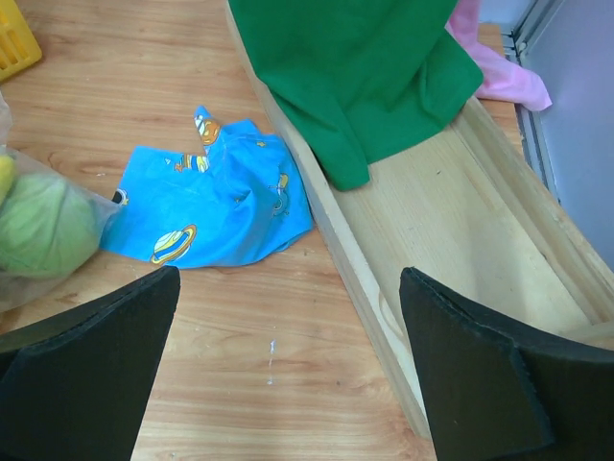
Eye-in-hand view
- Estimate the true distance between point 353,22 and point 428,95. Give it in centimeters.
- 14.4 cm
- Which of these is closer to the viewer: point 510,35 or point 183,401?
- Point 183,401
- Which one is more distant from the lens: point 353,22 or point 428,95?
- Point 428,95
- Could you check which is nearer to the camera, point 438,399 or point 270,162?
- Point 438,399
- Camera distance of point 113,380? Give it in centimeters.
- 9.9 cm
